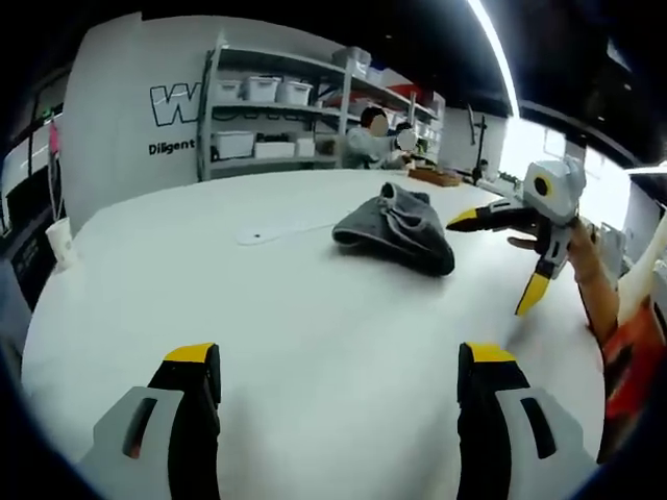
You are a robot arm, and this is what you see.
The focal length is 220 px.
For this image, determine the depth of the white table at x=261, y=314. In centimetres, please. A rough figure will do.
20 centimetres
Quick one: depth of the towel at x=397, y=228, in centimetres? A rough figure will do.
29 centimetres
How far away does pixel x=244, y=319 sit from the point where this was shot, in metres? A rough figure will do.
0.19 metres
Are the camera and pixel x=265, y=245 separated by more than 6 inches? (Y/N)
Y
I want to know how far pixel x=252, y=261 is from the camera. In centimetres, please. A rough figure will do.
28 centimetres
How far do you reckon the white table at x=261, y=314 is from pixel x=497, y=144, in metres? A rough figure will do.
6.14 metres
